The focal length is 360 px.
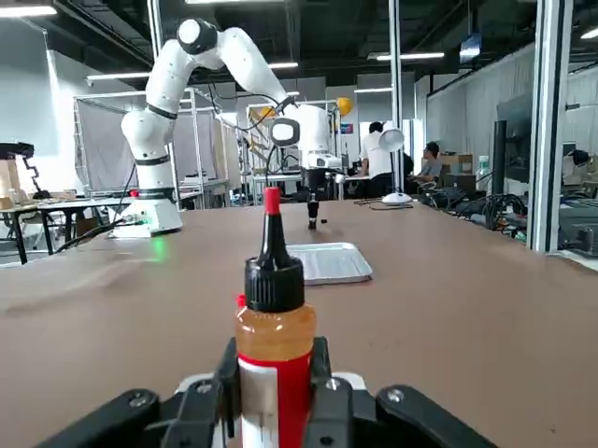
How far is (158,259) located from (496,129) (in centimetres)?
129.2

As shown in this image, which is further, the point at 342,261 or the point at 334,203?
the point at 334,203

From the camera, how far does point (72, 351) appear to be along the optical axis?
1.418ft

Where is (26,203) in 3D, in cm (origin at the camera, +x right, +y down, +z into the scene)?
(-230.4, -18.3, 301.9)

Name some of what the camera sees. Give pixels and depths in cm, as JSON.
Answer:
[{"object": "oil bottle", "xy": [273, 346], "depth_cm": 12.1}, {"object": "tray", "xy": [328, 263], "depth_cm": 71.5}]

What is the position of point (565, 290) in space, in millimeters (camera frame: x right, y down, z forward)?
(392, 96, 530)

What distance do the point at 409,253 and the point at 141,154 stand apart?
87.4cm

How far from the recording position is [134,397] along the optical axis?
0.106 m

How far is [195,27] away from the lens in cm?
100.5

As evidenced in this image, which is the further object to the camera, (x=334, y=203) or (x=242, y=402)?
(x=334, y=203)

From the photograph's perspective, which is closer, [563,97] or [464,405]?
[464,405]

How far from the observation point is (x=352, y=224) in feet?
3.861

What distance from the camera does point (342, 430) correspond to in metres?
0.081

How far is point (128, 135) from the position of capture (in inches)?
43.57

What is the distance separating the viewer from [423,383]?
33.3 cm

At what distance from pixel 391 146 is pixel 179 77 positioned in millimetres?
906

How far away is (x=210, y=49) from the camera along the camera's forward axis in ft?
3.462

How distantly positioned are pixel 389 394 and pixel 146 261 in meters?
0.834
